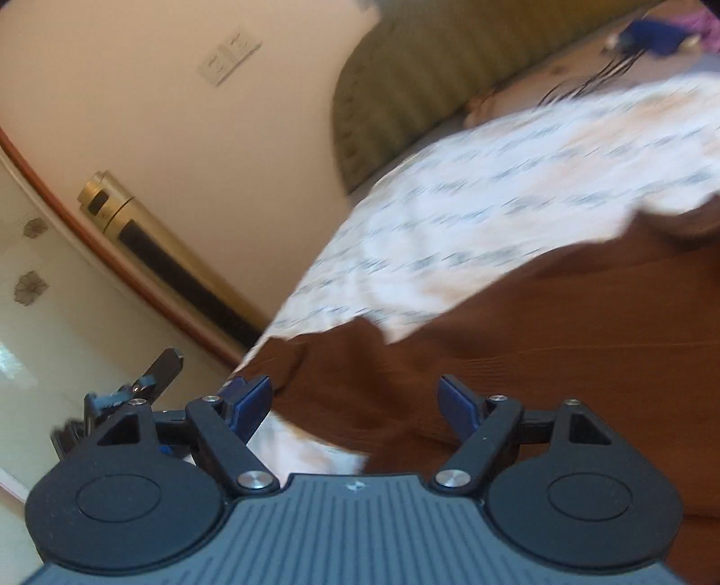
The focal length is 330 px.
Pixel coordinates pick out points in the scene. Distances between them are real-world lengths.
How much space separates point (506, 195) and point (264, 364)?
1.132ft

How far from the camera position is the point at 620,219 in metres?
0.212

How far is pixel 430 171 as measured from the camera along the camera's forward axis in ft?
1.504

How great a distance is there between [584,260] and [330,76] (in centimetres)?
81.9

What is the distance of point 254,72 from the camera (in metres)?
0.722

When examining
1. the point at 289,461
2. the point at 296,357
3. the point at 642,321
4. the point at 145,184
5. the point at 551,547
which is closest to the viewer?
the point at 551,547

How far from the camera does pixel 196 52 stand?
662 mm

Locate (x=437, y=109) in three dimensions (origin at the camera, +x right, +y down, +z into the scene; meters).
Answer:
(0.215, -0.520, 0.779)

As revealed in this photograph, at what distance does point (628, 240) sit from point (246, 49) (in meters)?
0.953

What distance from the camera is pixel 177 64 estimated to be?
66.8 centimetres

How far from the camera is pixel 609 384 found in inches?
6.04

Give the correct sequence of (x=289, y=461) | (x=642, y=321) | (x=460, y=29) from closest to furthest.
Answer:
(x=642, y=321) < (x=289, y=461) < (x=460, y=29)

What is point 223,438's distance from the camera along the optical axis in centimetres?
7.0

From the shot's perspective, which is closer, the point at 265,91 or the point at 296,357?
the point at 296,357

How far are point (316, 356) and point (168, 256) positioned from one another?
0.590 metres

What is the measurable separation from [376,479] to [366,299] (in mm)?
315

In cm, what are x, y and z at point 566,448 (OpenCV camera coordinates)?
(4.6, 3.2, 5.9)

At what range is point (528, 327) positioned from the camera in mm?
220

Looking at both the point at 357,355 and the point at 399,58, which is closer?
the point at 357,355

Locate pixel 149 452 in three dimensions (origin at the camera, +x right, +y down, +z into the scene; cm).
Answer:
(-4.5, 3.2, 5.8)

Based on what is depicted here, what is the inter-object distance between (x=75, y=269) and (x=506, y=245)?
114.4 centimetres

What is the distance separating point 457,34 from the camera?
2.172 ft
